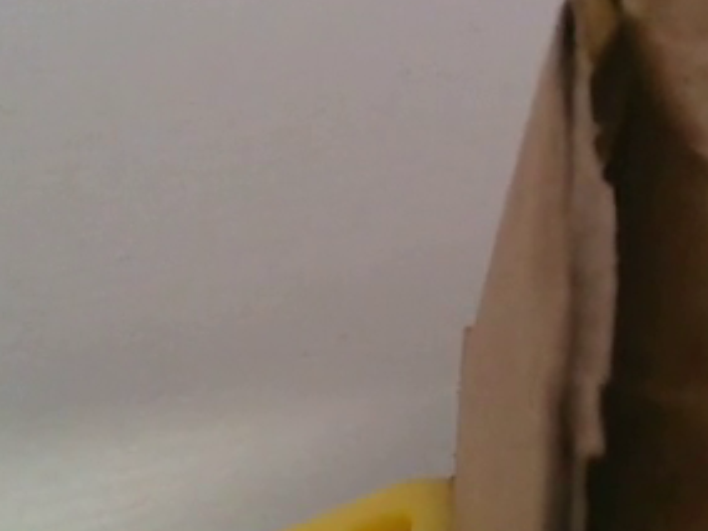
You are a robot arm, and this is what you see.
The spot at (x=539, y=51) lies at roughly 20 cm from the camera.
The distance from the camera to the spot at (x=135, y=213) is 18 cm.
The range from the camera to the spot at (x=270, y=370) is 18 cm.
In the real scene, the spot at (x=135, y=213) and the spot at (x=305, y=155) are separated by 3 cm, point to point.
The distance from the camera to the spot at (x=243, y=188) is 18 cm.
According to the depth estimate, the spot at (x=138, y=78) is 18 cm from the camera.
